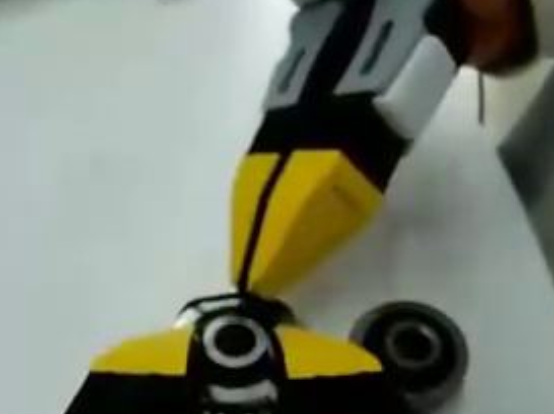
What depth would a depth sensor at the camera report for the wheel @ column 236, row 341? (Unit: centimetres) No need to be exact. 13 cm
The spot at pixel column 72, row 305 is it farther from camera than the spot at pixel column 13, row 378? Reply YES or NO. YES
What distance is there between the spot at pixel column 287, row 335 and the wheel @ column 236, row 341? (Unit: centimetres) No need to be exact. 3 cm
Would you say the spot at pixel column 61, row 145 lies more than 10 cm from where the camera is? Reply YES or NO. YES
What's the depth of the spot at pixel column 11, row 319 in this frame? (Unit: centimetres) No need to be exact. 14 cm
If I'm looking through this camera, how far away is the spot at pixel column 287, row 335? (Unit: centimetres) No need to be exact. 11 cm
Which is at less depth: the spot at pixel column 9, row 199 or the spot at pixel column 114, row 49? the spot at pixel column 9, row 199
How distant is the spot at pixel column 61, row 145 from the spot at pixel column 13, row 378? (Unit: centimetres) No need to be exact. 16 cm
